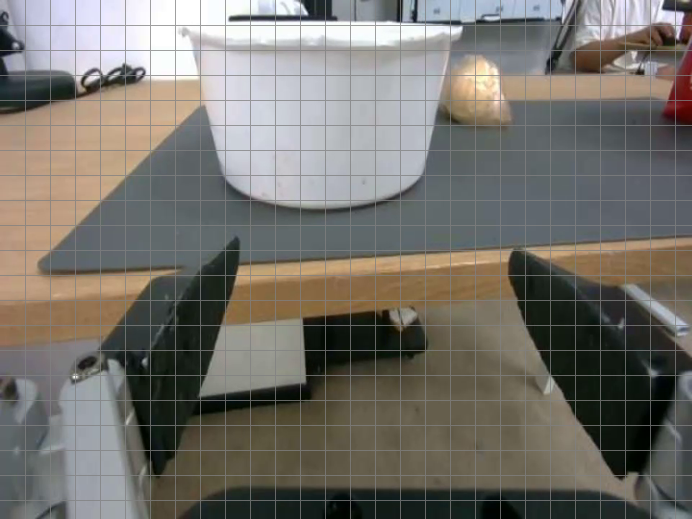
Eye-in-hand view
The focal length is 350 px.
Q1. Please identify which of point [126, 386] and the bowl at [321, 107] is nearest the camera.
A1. Point [126, 386] is nearer the lens.

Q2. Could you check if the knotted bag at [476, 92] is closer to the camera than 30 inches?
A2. yes

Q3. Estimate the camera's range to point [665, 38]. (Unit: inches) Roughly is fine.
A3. 60 inches, roughly.

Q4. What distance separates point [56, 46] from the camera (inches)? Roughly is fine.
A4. The depth is 28 inches.

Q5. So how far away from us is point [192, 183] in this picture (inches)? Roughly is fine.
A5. Around 13 inches.

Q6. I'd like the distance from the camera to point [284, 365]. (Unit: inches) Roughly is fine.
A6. I'd say 44 inches.

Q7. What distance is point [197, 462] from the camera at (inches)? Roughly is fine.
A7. I'd say 40 inches.

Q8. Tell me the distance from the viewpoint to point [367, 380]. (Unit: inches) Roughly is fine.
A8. It's about 49 inches away.

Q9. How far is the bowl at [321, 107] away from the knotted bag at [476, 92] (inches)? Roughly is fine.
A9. Approximately 11 inches.

